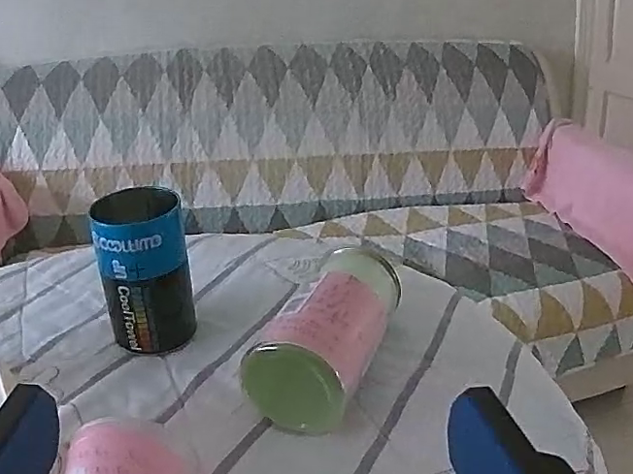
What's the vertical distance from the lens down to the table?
Approx. 0.248 m.

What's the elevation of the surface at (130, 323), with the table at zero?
Approx. 0.026 m.

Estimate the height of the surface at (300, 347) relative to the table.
Approx. 0.059 m.

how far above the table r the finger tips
Approx. 0.161 m.

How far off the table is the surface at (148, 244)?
Approx. 0.087 m.

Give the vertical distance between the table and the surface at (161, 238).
Approx. 0.089 m.

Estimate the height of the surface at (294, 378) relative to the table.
Approx. 0.039 m.

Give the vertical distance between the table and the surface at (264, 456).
Approx. 0.000 m.

